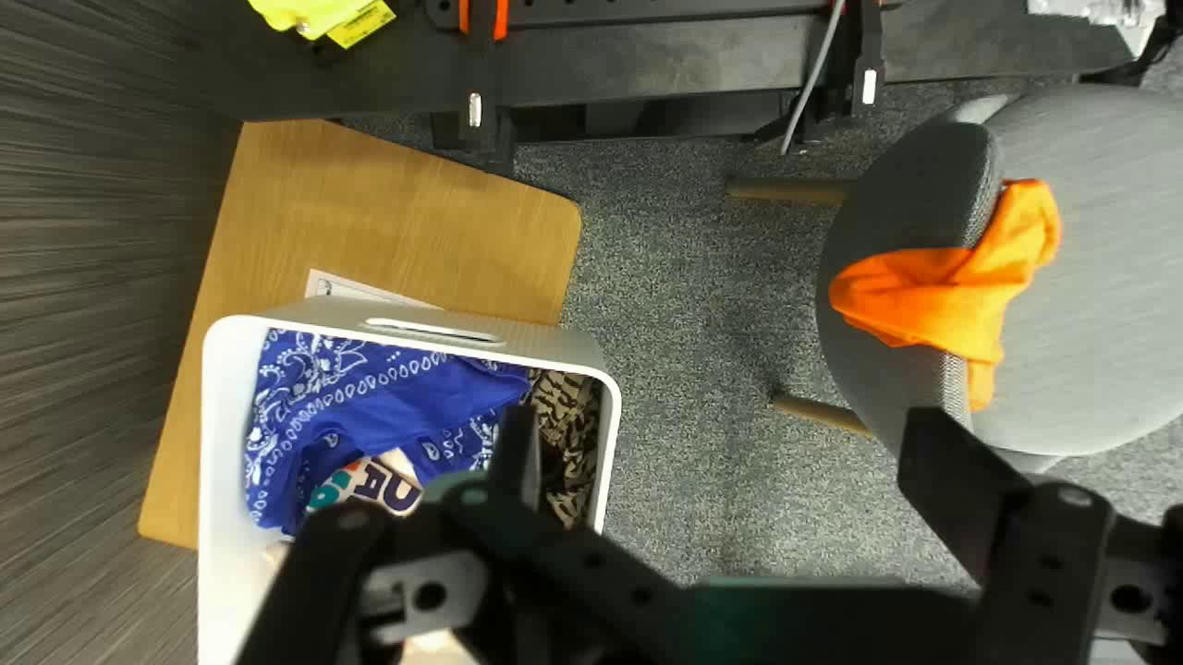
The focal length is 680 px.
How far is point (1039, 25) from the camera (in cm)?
42.3
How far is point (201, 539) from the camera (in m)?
0.500
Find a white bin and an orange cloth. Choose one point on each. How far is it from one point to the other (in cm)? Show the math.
White bin: at (441, 331), depth ≈ 51.3 cm
Orange cloth: at (921, 296), depth ≈ 49.1 cm
Difference in the image plane ≈ 35.3 cm
Depth difference = 51.3 - 49.1 = 2.2 cm
Total distance = √(difference in the image plane² + depth difference²) = √(35.3² + 2.2²) = 35.4 cm
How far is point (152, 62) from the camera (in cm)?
68.9
